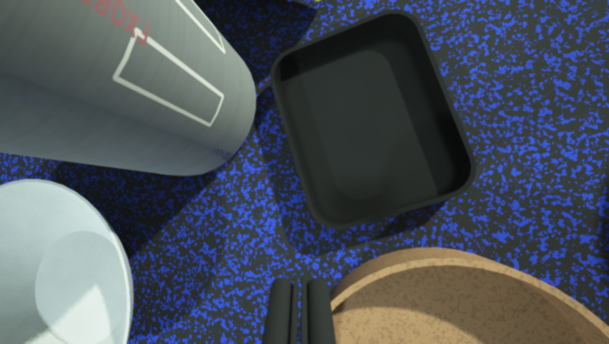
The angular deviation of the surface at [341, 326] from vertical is 90 deg.
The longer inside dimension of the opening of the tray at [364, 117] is 3.2 inches.
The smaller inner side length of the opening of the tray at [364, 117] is 2.6 inches.
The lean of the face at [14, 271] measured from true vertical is 45 deg.
